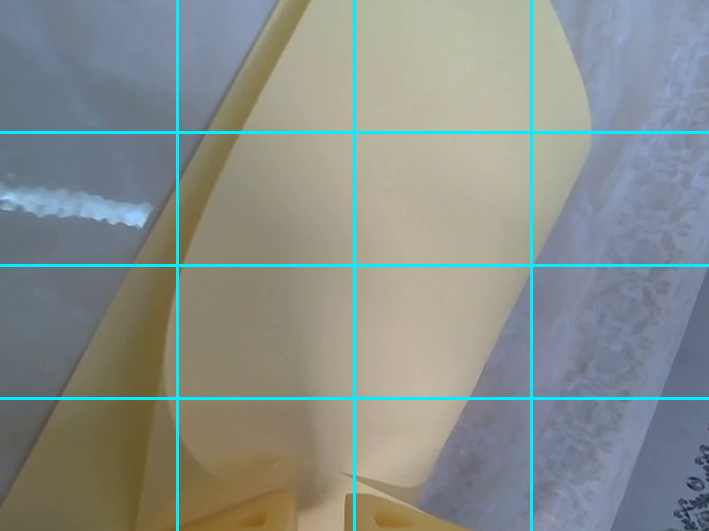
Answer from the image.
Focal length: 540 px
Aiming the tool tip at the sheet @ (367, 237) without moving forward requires 0.3 inches right and 1.8 inches up.
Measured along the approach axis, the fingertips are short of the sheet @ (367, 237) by 0.7 inches.
